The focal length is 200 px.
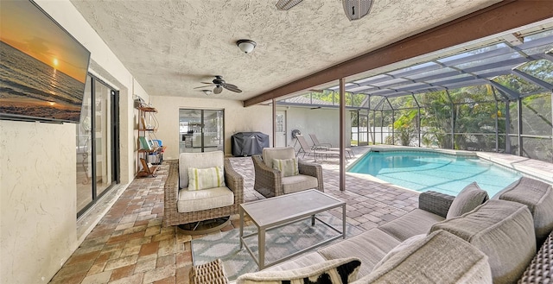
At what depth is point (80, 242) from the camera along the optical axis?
2.12 meters

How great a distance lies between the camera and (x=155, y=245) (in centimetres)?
211

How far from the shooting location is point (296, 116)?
1016cm

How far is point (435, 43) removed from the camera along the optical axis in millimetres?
2453

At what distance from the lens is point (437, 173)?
5.82 m

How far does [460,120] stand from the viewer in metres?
9.27

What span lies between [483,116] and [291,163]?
1017 centimetres

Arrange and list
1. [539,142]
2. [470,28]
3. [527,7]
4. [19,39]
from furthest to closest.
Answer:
[539,142] → [470,28] → [527,7] → [19,39]

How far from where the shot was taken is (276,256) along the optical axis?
1.95 meters

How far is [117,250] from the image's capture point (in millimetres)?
2016

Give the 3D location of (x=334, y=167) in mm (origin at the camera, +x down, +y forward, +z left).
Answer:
(779, 6020, -1754)

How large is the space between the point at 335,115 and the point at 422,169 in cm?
537

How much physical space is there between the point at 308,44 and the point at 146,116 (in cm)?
576

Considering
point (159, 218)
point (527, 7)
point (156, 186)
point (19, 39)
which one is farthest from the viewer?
point (156, 186)

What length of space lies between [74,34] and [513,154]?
12.4m

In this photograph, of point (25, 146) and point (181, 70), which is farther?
point (181, 70)

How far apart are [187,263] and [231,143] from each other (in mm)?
6928

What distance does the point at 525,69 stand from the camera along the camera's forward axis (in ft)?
19.1

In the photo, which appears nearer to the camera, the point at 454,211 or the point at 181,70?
the point at 454,211

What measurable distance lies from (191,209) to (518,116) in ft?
35.8

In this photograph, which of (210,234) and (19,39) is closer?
(19,39)

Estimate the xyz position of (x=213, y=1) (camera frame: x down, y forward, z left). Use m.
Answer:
(-1.36, 1.94, 0.61)

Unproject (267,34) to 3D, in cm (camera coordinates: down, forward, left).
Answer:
(-141, 261, 12)
